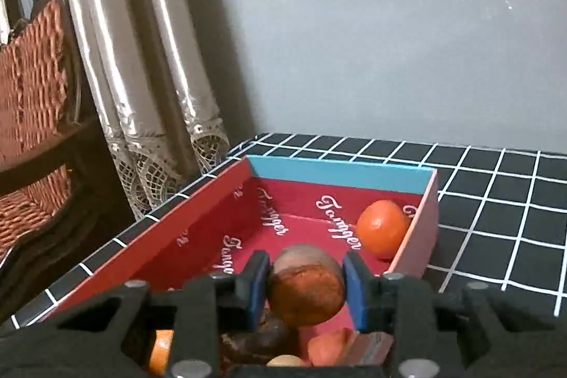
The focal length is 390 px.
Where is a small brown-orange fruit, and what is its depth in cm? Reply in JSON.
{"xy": [306, 287], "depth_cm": 12.0}
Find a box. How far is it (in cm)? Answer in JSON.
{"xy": [341, 174], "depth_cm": 29.3}
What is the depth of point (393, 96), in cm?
46.3
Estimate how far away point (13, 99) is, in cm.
97.7
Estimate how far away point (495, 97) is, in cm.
38.4
